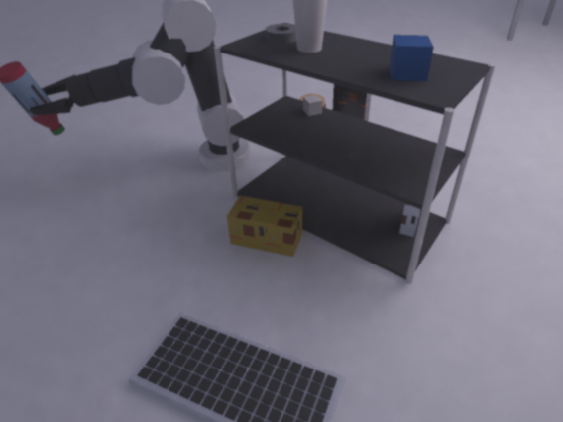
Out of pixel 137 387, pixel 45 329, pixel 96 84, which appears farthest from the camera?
pixel 96 84

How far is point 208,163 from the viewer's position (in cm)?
108.0

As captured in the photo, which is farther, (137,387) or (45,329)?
(45,329)

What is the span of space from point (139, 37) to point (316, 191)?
1.482m

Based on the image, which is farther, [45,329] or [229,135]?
[229,135]

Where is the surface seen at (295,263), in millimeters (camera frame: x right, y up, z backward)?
(30, -104, -834)

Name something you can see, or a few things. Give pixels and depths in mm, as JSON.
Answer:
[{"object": "cube", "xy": [312, 105], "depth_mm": 905}, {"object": "bottle", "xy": [27, 94], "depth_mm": 869}, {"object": "cup", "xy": [309, 14], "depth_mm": 688}]

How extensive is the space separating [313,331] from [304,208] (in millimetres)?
311

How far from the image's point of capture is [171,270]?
2.730ft

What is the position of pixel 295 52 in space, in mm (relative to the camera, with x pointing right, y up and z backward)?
(27, 292, -737)

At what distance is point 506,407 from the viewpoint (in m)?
0.610

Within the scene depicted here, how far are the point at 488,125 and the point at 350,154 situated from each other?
0.693m

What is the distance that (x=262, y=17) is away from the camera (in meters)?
2.210

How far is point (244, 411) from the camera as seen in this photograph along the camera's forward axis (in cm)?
60.7

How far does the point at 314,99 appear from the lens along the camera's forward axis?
90.9cm

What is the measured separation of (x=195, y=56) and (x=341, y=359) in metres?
0.687

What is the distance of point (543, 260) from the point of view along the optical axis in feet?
2.682

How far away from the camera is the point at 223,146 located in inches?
41.98
